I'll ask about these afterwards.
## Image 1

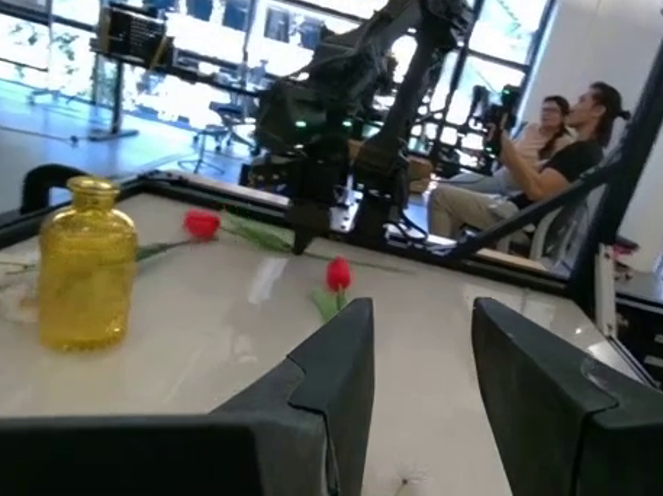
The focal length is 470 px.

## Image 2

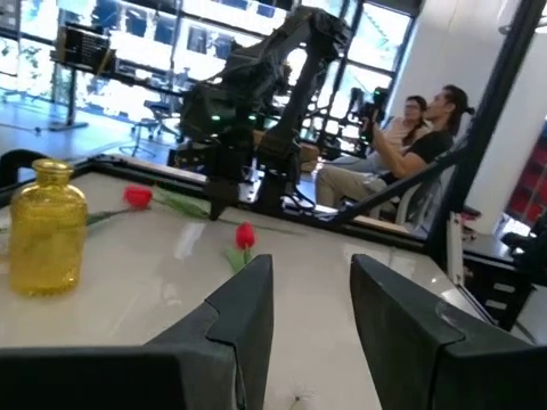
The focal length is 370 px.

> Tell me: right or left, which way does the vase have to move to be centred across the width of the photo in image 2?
Right
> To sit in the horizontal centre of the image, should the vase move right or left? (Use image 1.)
Right
